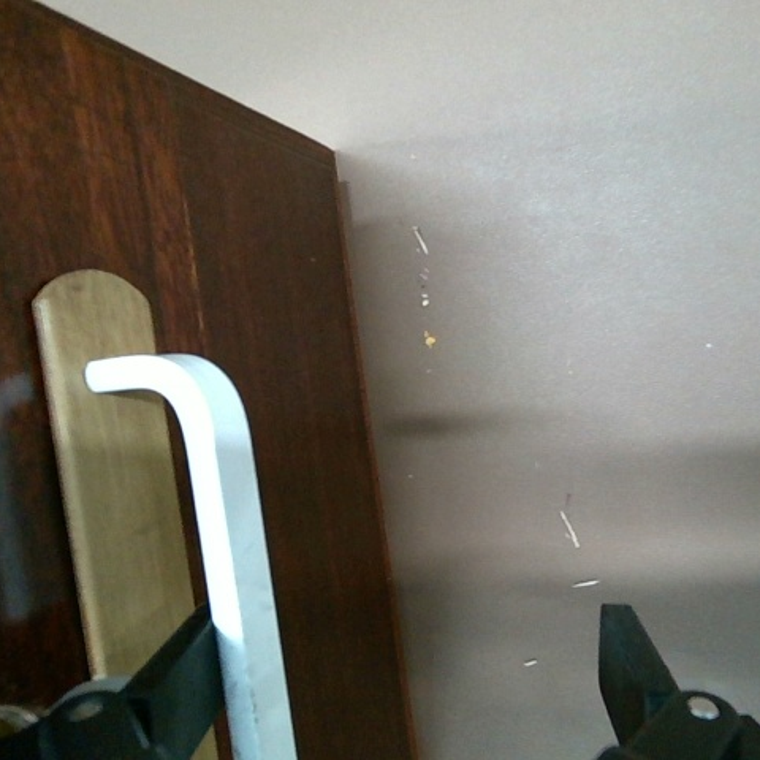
Prompt: In the end effector's frame, what's the up/down move from the current aim to the handle at <227, 507>, in metres? Tell me briefly.
Response: Should be 0.038m up.

Prompt: To get the tool pointing straight at the brass plate at <108, 475>, which way do I go and by how much, in metres? Tell me briefly.
Response: I'd say 0.072m left and 0.043m up.

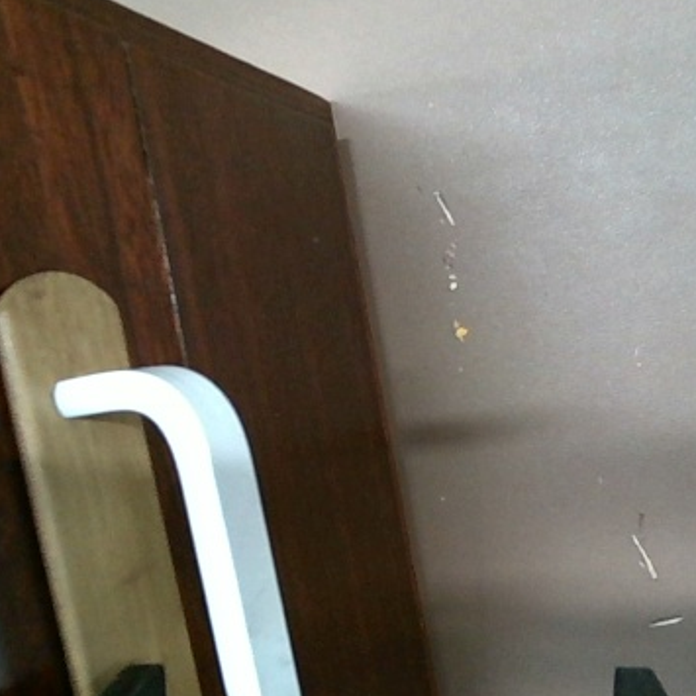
Prompt: In the end effector's frame, what's the up/down move from the current aim to the white handle at <228, 567>, in metres? Tell me briefly.
Response: Should be 0.035m up.

